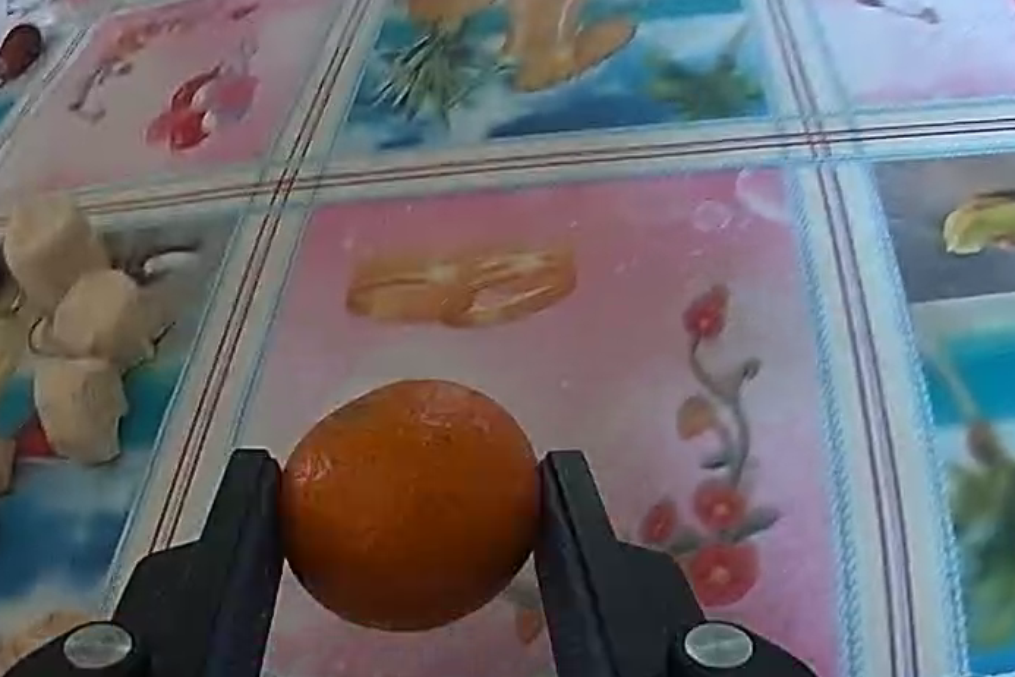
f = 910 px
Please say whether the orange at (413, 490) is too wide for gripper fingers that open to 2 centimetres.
Yes.
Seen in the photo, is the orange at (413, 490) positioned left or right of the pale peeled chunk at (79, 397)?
Right.
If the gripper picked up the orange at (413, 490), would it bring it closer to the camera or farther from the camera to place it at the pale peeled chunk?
Farther.
